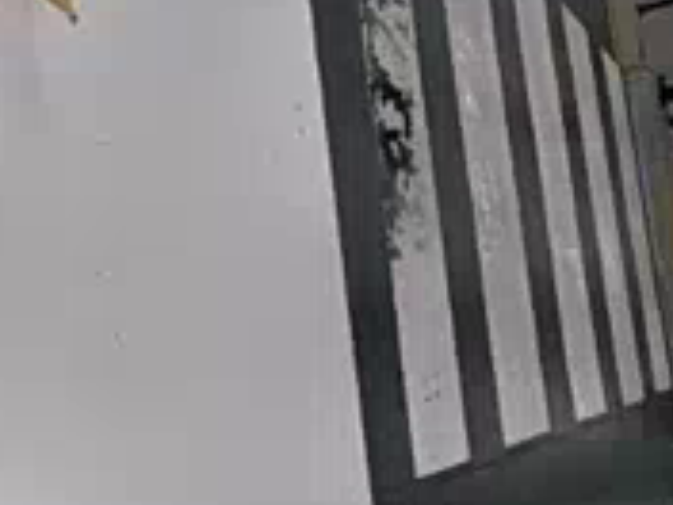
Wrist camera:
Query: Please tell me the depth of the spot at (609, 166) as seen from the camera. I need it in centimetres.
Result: about 528.3 cm
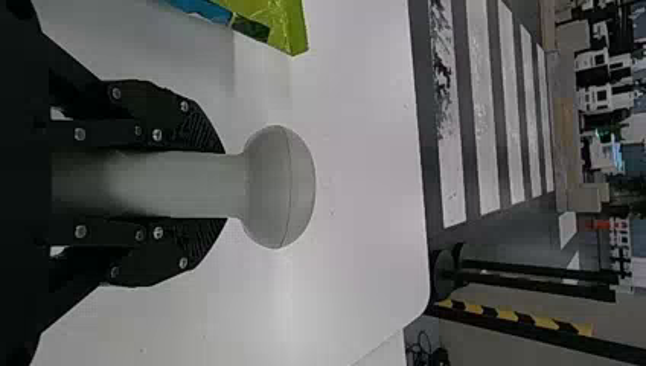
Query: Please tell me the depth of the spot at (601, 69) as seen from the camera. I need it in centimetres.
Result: about 690.0 cm
